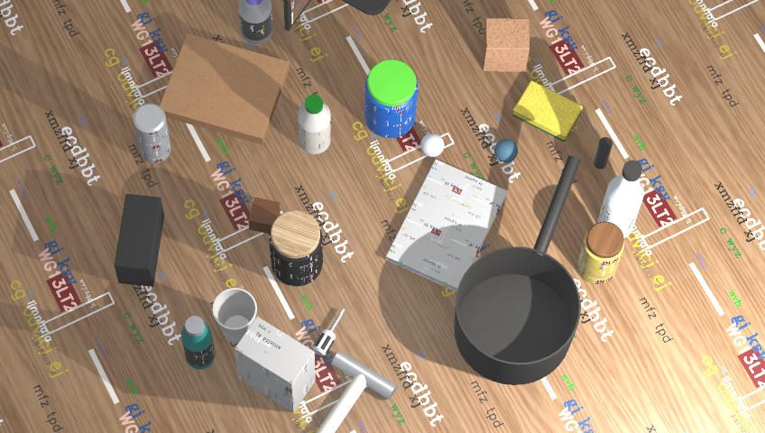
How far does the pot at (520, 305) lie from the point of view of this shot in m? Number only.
3.61
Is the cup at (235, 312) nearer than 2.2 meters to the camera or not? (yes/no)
No.
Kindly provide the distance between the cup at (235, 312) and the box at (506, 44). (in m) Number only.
0.64
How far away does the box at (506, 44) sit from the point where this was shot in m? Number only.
3.70
